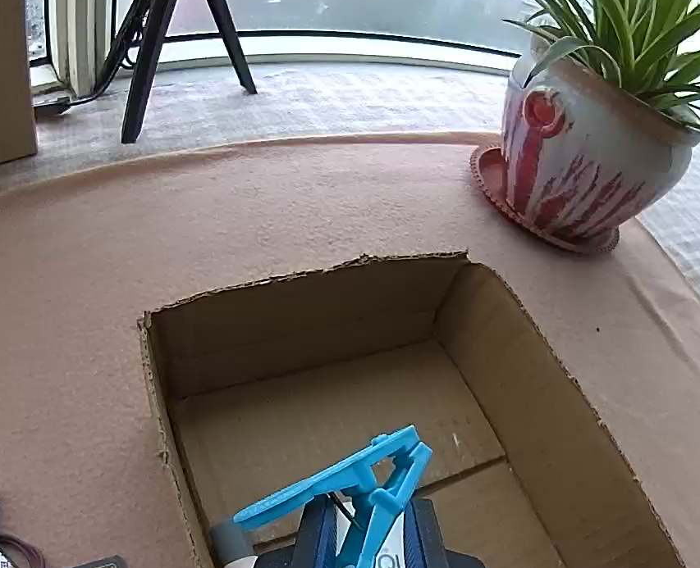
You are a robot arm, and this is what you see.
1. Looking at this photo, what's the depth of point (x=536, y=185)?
Roughly 36.7 centimeters from the viewpoint.
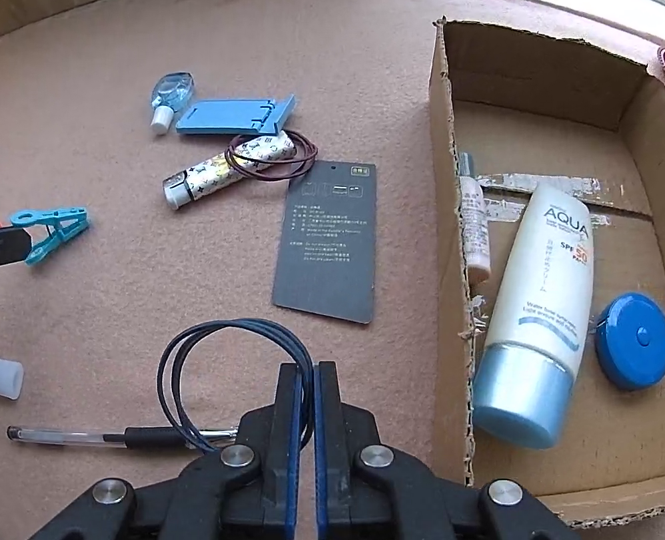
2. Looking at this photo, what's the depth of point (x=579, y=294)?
Roughly 16.1 centimeters from the viewpoint.
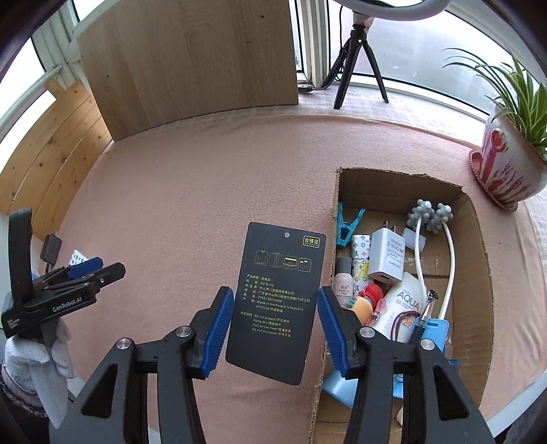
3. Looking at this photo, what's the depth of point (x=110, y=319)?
Roughly 22.0 centimeters from the viewpoint.
